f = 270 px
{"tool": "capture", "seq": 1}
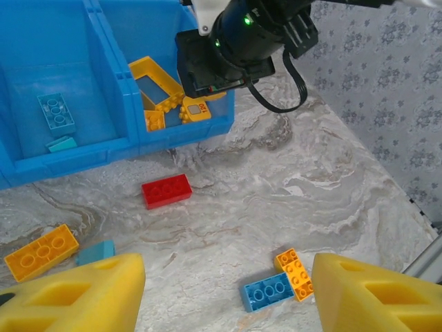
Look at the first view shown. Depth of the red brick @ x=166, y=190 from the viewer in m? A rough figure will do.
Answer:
0.37 metres
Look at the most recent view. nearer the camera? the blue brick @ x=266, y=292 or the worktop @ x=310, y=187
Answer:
The blue brick
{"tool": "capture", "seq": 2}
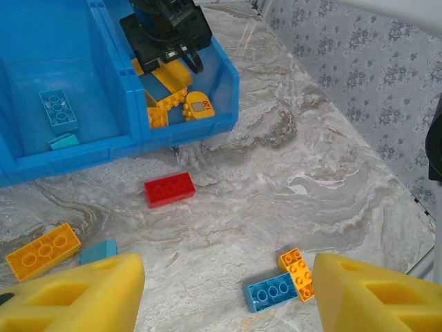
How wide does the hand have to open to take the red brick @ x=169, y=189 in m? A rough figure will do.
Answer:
0.04 metres
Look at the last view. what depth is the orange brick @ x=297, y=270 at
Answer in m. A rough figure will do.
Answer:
0.36 metres
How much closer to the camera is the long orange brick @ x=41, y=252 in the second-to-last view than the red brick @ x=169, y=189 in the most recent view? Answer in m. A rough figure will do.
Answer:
0.07 metres
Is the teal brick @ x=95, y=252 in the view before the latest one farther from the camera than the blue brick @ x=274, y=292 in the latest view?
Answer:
Nope
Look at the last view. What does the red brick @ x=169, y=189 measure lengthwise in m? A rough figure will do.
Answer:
0.07 metres
